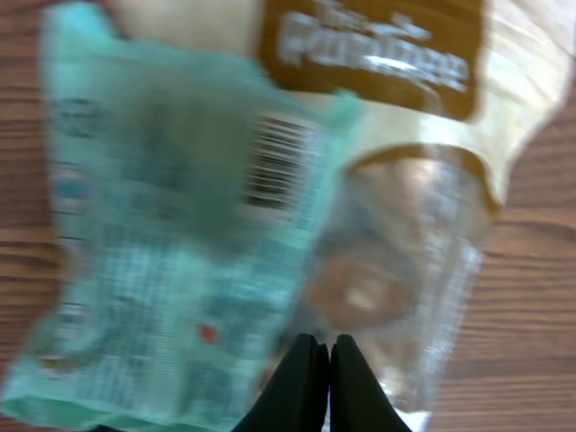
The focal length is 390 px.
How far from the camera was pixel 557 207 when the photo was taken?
0.502 feet

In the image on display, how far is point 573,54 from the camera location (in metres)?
0.137

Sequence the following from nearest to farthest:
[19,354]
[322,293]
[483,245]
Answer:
[322,293], [483,245], [19,354]

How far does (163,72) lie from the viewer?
115 mm

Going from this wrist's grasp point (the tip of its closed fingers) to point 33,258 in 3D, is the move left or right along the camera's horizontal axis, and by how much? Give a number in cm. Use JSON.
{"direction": "left", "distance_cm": 10.8}

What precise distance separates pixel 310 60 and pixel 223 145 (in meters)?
0.034

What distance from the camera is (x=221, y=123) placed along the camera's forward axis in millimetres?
113

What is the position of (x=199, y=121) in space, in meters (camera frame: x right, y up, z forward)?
(-0.025, 0.027, 0.114)

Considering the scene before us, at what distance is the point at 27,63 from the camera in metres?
0.143

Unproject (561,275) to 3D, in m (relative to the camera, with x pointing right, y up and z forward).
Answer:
(0.121, -0.026, 0.162)

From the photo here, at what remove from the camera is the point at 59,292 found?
0.167 metres

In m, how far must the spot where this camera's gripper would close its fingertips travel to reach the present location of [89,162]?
0.087

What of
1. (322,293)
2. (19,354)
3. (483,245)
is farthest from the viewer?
(19,354)

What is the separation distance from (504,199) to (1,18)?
0.641ft

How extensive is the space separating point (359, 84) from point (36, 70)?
0.114m

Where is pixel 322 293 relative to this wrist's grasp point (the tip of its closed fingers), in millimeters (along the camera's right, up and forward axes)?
(5, 7, 38)

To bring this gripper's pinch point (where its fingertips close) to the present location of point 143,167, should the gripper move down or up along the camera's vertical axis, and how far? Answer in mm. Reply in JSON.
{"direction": "up", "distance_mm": 48}

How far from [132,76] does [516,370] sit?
0.200 metres

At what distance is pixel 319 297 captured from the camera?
0.133m

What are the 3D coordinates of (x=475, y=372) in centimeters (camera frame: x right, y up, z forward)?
(8.9, -7.4, 17.6)

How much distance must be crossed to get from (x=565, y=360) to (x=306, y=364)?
0.542 ft

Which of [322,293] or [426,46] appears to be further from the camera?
[322,293]

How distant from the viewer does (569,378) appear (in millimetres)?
176

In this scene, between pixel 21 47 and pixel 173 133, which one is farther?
pixel 21 47

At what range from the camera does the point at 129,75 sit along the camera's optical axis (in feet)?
0.383

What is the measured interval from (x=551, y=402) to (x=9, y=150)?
0.858 ft
